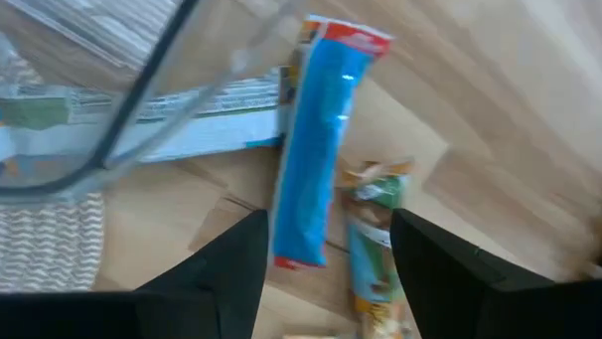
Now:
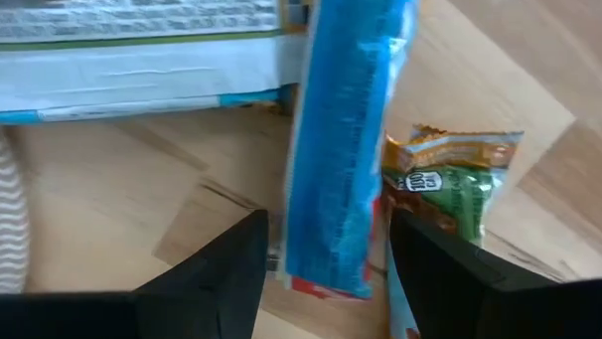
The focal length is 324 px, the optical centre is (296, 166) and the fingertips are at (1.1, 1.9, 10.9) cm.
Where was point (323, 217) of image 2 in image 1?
[299, 213]
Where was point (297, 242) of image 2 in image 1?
[281, 231]
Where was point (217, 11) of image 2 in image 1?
[247, 97]
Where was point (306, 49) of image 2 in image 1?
[291, 112]
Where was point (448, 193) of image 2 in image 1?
[383, 196]
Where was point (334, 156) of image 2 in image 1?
[306, 177]
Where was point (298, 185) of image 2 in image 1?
[284, 194]
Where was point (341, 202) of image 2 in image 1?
[310, 203]
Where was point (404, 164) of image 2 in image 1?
[357, 184]
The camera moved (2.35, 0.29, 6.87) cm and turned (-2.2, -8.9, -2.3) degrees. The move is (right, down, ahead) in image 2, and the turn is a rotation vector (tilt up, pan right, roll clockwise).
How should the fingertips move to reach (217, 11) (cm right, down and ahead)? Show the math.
Same point in image 1: (247, 97)
Lens distortion: small
Without the rotation = (247, 97) rotated by (2.2, 8.9, 2.3) degrees = (301, 84)
Shift in x = 301 - 217 = 84 px
Pixels from centre = 301 - 296 = 5 px
Depth = (focal length * move right - pixels from centre * move ahead) / shift = (324 * 2.35 - 5 * 6.87) / 84 = (761.4 - 34.35) / 84 = 727.05 / 84 = 8.7 cm
Right of the camera = (x - centre x) * depth / focal length = (217 - 296) * 8.7 / 324 = -2.1 cm
Down from the camera = (y - centre y) * depth / focal length = (11 - 166) * 8.7 / 324 = -4.2 cm
Offset = (right, down, depth) - fingertips = (-2.1, -4.2, 8.7) - (1.1, 1.9, 10.9) = (-3.2, -6.1, -2.2) cm
Would the fingertips close on that exact spot? no
